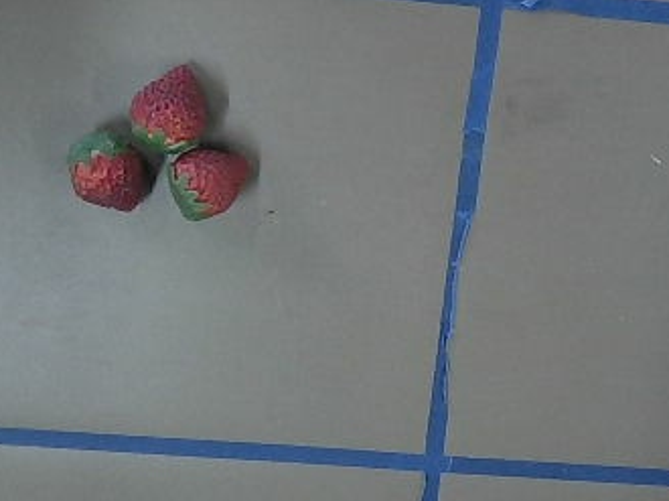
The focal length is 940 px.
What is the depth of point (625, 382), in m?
0.483
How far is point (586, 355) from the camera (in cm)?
47.7
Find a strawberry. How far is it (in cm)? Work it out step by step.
Position in the image: (108, 169)
Edge pixels: (76, 142), (136, 202)
Apparent size = √((136 − 76)² + (202 − 142)²) = 85 px
Physical size ≈ 3.7 cm
Depth = focal length × physical size / apparent size = 940 × 3.7 / 85 = 40.9 cm
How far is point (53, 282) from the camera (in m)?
0.454
